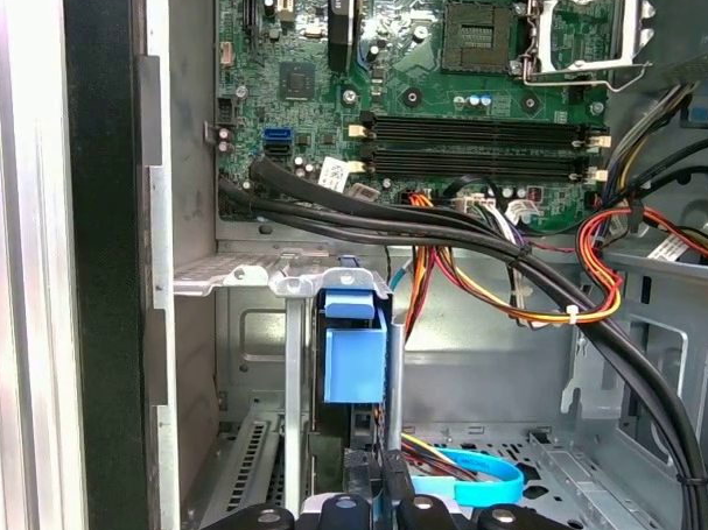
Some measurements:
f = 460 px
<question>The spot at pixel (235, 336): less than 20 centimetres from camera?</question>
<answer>no</answer>
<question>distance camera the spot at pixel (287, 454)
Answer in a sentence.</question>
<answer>The estimated depth of the spot at pixel (287, 454) from the camera is 16.7 centimetres.</answer>
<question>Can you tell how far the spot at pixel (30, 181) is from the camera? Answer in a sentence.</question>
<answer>The camera is separated from the spot at pixel (30, 181) by 13.2 centimetres.</answer>
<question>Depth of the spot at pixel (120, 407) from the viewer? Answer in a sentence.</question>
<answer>From where the picture was taken, the spot at pixel (120, 407) is about 14.1 centimetres away.</answer>
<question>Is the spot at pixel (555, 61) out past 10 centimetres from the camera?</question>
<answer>yes</answer>
